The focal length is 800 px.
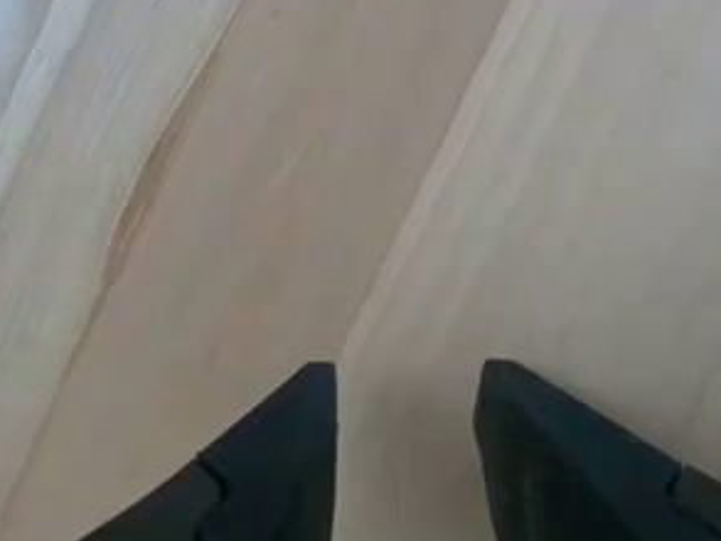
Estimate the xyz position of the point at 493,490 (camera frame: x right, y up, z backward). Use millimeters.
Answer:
(16, -27, -99)

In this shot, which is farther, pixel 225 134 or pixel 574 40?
pixel 225 134

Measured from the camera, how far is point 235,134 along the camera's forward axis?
13.7cm

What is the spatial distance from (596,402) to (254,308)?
55 millimetres

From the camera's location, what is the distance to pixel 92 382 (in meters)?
0.14

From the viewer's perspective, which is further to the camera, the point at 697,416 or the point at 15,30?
the point at 15,30

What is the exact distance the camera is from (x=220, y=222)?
0.14m

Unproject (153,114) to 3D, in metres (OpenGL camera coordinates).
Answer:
(-0.039, 0.029, -0.146)

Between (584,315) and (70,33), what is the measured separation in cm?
11.5

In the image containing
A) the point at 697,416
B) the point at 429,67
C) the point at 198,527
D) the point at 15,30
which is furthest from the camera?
the point at 15,30

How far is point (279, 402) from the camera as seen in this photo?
3.54 inches

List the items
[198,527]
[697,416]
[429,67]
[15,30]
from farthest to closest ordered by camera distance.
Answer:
[15,30] → [429,67] → [697,416] → [198,527]

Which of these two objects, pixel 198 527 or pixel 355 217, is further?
pixel 355 217

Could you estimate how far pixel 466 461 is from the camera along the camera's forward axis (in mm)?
114

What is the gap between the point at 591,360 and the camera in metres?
0.11

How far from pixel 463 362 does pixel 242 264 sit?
0.04 meters

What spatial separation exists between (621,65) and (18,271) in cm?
11.5

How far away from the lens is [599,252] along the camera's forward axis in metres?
0.11

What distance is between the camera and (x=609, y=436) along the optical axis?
8.2 cm

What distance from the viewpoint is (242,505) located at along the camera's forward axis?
0.07 metres

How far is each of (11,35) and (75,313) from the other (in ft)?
0.21

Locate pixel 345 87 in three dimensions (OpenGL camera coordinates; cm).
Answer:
(-0.3, 3.0, -13.0)
